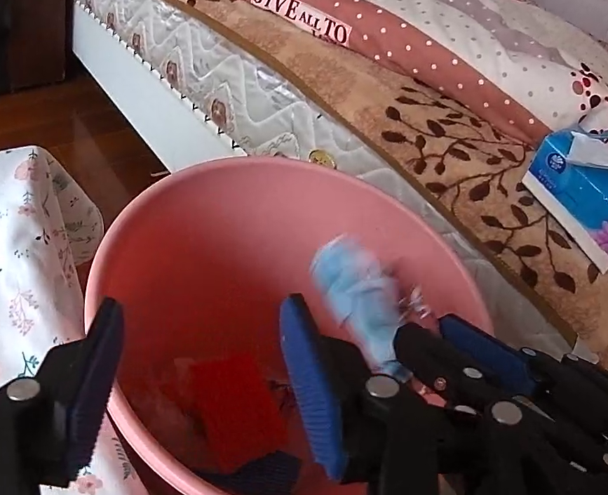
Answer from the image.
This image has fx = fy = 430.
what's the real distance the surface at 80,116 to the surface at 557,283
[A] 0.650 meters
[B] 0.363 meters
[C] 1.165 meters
[C] 1.165 meters
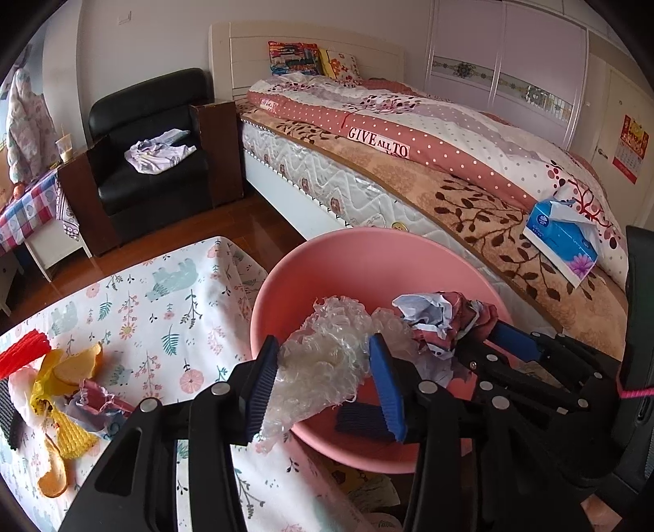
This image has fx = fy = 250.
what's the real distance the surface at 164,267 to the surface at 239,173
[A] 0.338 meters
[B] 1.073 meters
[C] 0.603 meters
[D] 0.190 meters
[B] 1.073 meters
